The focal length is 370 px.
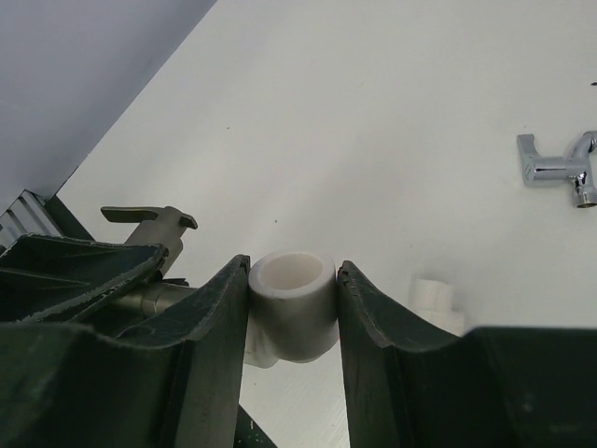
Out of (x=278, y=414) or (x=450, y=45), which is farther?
(x=450, y=45)

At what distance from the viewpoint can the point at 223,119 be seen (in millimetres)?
545

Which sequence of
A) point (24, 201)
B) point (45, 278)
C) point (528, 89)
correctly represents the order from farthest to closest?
point (24, 201) > point (528, 89) > point (45, 278)

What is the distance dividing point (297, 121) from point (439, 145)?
0.190 meters

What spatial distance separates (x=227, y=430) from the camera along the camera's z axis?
9.7 cm

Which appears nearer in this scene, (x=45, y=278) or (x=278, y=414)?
(x=45, y=278)

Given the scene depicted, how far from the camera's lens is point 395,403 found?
58mm

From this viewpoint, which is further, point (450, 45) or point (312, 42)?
point (312, 42)

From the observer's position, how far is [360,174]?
44.7cm

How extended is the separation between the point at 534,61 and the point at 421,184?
199mm

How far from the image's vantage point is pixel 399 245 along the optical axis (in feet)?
1.331

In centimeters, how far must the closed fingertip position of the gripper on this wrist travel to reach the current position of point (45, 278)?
12.7

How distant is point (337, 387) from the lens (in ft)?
1.247

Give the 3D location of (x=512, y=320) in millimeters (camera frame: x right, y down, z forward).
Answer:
(206, 94, 350)

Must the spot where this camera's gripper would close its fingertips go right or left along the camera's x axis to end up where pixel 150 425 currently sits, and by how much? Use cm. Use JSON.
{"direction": "left", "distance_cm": 2.0}

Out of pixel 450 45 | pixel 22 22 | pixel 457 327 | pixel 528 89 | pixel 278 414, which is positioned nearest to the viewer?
pixel 457 327

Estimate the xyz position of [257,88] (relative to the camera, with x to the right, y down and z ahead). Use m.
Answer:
(-0.063, -0.202, 0.543)

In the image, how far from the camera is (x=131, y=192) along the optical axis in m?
0.557

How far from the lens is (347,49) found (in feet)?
1.689

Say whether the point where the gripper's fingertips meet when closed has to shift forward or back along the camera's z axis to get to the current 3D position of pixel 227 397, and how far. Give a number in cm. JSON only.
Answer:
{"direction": "back", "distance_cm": 5.3}

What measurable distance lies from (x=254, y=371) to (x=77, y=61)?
0.560 metres

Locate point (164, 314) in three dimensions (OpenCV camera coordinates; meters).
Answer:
(-0.033, 0.022, 0.089)

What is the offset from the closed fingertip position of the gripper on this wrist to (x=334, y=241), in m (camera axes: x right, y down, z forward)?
(0.043, 0.003, 0.282)

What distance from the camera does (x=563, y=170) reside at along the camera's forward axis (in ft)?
1.174

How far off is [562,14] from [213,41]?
19.41 inches

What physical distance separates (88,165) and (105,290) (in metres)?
0.526

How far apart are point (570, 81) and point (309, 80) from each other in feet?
1.030
